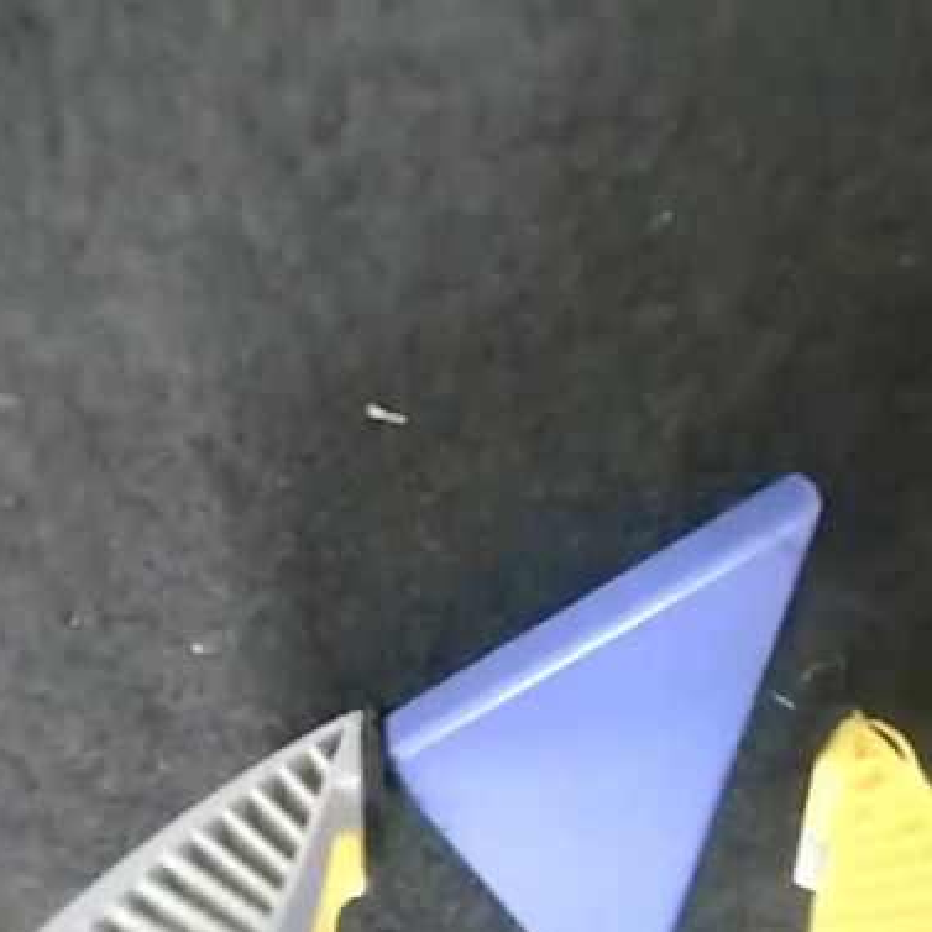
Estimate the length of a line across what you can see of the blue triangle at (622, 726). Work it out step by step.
Physical size ~ 2.8 cm
Opposite edges: (462, 670), (730, 764)
Apparent size = sqrt((730 - 462)**2 + (764 - 670)**2) = 284 px
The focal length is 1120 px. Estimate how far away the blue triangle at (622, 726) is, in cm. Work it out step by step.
Distance = focal length * physical size / apparent size = 1120 * 2.8 / 284 = 11.0 cm
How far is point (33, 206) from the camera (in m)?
0.09
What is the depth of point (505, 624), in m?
0.11
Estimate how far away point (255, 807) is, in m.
0.11
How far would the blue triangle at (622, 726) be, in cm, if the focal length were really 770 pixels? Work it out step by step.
Distance = focal length * physical size / apparent size = 770 * 2.8 / 284 = 7.6 cm
